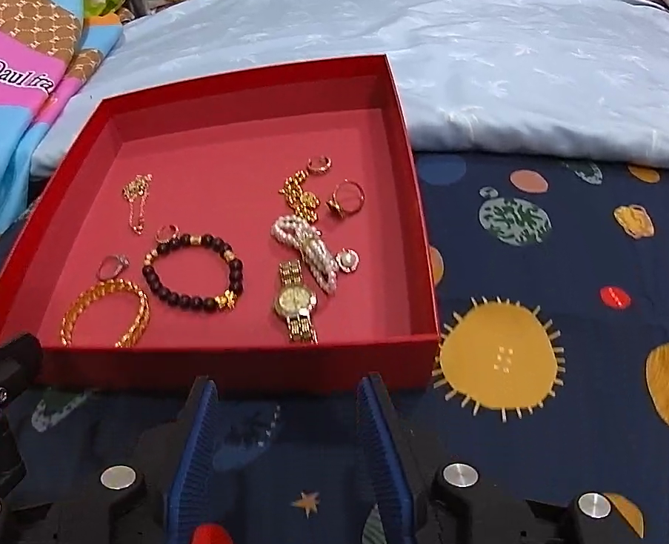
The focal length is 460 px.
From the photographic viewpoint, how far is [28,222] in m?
0.247

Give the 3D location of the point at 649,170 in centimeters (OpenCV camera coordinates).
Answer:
(28.4, -8.9, 33.3)

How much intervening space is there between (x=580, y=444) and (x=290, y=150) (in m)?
0.270

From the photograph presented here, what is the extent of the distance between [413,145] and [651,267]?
203 mm

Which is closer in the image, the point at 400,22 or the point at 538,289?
the point at 538,289

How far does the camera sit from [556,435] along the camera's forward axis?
182 mm

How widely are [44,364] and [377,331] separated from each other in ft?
0.572

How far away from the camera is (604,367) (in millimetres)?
203

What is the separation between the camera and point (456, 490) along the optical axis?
2.87 inches

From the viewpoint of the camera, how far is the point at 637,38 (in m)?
0.566

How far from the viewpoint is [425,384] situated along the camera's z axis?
204 mm

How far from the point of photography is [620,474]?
0.529 ft

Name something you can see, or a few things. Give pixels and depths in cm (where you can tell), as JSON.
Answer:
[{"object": "red tray", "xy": [421, 239], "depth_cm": 20.8}, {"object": "gold bangle", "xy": [107, 314]}, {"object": "pearl bracelet", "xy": [310, 244]}, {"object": "gold link chain", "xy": [299, 194]}, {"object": "navy planet-print sheet", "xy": [618, 372], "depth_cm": 19.9}, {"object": "gold watch", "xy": [297, 302], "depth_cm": 24.0}]

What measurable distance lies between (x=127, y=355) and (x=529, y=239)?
0.243 m

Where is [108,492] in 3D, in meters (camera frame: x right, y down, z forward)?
(-0.039, 0.039, 0.066)

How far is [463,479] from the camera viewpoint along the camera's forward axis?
0.076 metres

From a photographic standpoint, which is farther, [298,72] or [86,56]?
[86,56]

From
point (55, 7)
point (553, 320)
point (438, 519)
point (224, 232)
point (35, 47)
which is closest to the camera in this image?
point (438, 519)
